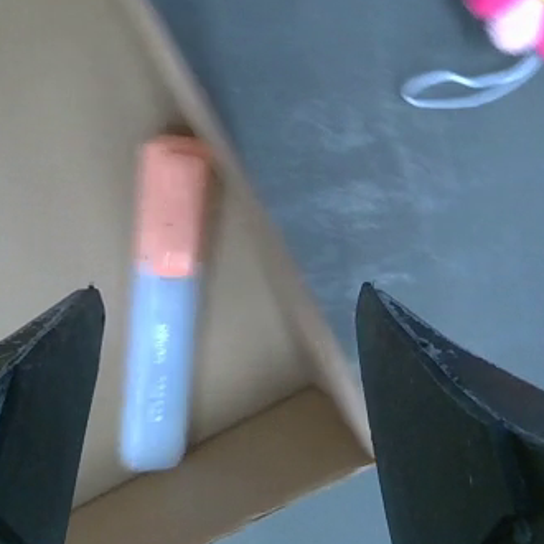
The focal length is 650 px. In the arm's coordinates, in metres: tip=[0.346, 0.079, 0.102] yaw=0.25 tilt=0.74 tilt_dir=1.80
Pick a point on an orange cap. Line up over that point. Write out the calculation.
Orange cap: at (173, 160)
Going straight down, the gripper lands at: (227, 241)
Gap right in the image ≈ -0.018 m
Gap up in the image ≈ 0.029 m
Image right, in the arm's axes = (cos(yaw), sin(yaw)) = (cos(0.25), sin(0.25)) = (0.969, 0.247)
Image up, in the arm's axes = (-sin(yaw), cos(yaw)) = (-0.247, 0.969)
Move = gap right * image right + gap up * image up = -0.018 * (0.969, 0.247) + 0.029 * (-0.247, 0.969) = (-0.025, 0.024) m
Target = tip + move = (0.346, 0.079) + (-0.025, 0.024) = (0.321, 0.103) m
Distance to move = sqrt((-0.025)^2 + 0.024^2) = 0.035 m
Lined up to begin with (within 0.02 m)? 0.035 >= 0.02, so no
